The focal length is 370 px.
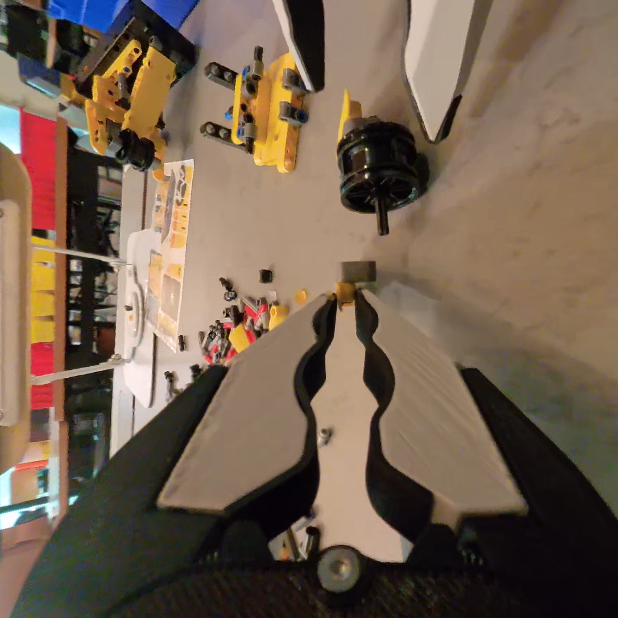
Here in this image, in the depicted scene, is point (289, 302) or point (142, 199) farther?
point (142, 199)

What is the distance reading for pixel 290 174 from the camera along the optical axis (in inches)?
8.99

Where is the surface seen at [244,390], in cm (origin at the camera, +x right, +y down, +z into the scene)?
(-1.5, 2.0, 8.9)

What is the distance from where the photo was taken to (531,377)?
0.106 meters

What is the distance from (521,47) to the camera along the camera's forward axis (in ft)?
0.383

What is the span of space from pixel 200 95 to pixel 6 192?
207mm

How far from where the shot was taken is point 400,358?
9.6cm

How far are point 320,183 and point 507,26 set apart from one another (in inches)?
4.05

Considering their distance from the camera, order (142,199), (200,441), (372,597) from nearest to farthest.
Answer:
(372,597) → (200,441) → (142,199)

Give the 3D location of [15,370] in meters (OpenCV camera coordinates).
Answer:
(-0.280, 0.062, 0.389)

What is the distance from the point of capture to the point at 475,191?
0.127 metres

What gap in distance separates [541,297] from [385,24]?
0.140m

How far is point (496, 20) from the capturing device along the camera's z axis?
125 millimetres

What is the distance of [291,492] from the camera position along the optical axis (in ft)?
0.221

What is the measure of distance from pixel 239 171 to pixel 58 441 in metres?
1.813

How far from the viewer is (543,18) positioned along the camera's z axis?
0.367 ft

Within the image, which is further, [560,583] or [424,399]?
[424,399]
